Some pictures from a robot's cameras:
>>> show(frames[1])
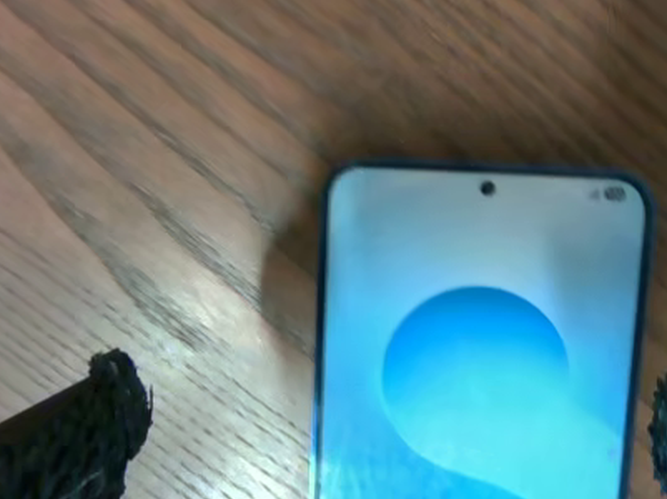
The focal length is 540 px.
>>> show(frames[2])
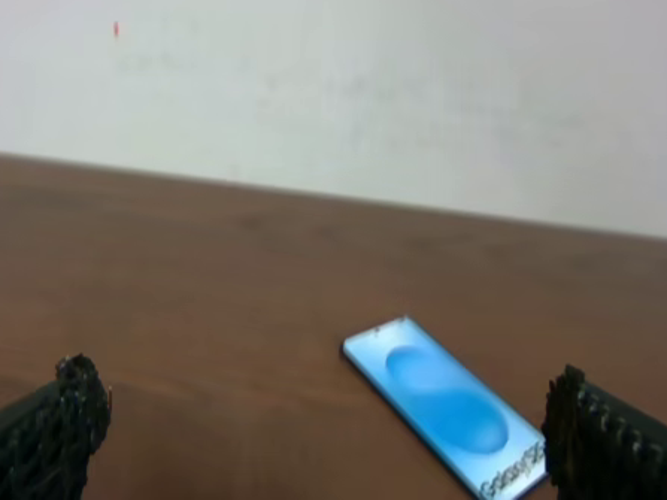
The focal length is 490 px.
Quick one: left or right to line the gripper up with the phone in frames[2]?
right
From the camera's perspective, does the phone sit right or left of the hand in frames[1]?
right
